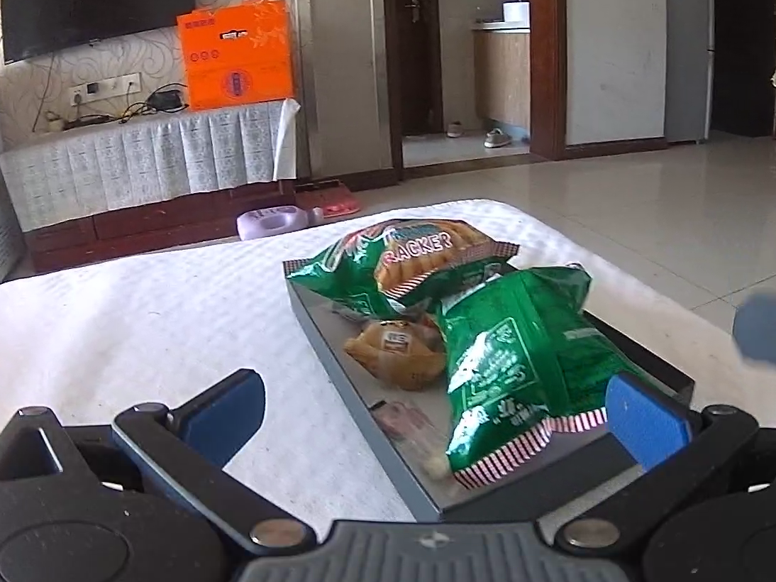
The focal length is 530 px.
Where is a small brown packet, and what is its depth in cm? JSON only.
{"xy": [396, 353], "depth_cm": 34.0}
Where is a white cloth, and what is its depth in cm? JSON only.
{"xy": [105, 332], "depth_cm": 43.6}
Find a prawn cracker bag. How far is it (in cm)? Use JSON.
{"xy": [417, 261], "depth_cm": 32.5}
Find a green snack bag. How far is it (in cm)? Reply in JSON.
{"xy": [509, 368], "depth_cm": 25.3}
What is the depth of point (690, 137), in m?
3.281
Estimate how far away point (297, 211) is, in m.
1.952
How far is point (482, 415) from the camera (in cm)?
24.9
